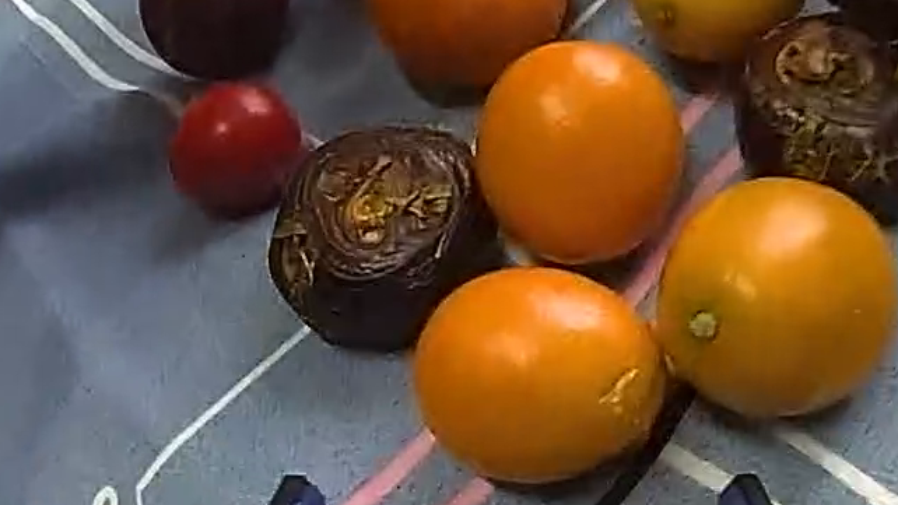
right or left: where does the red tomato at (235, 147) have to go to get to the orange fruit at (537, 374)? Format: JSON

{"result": "right"}

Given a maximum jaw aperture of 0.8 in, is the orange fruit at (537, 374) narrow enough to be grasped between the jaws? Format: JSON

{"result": false}

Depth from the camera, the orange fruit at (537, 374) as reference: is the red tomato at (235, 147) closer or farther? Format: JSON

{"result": "farther"}

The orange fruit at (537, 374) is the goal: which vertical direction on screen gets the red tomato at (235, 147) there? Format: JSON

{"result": "down"}

